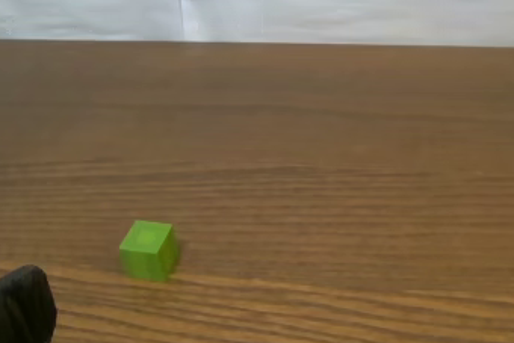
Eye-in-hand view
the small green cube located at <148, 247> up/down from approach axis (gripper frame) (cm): down: 13.1
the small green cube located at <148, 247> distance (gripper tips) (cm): 23.5
